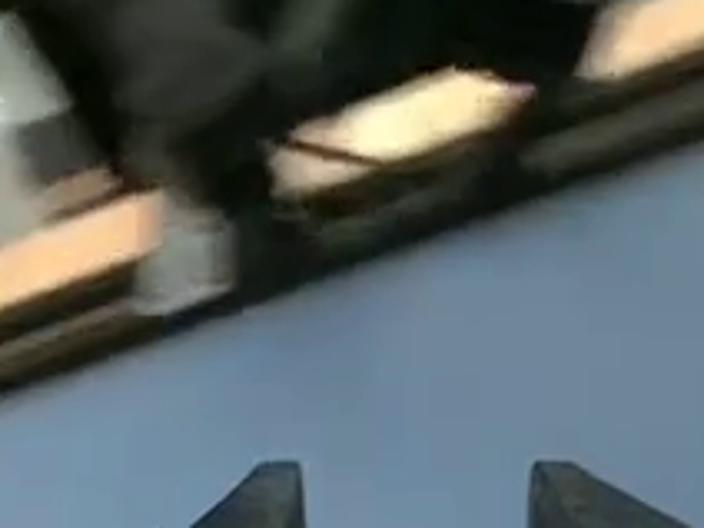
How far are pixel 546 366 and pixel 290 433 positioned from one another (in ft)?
0.45

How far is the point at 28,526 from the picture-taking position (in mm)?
580

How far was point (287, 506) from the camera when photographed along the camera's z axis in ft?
0.30

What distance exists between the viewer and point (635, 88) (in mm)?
648

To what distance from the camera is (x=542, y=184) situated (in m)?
0.63

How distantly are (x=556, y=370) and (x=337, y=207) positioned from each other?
0.649ft

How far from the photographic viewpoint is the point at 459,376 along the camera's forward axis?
0.54 metres

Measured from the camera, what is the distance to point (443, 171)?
2.125 feet

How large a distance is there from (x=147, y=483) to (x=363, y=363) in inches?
5.21

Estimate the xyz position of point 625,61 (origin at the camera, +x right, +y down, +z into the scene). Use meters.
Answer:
(0.166, -0.122, 0.668)

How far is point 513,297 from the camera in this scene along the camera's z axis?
0.57 metres

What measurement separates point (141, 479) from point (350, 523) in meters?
0.14

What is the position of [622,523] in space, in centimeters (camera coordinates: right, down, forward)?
(2.3, 2.2, 8.9)

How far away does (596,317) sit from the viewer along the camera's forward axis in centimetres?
54.0

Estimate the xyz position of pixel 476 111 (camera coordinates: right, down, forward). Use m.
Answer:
(0.076, -0.093, 0.676)

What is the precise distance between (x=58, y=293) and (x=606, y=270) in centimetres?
36.1

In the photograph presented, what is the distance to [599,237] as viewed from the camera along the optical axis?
1.914 ft

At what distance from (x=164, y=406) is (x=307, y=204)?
156 mm
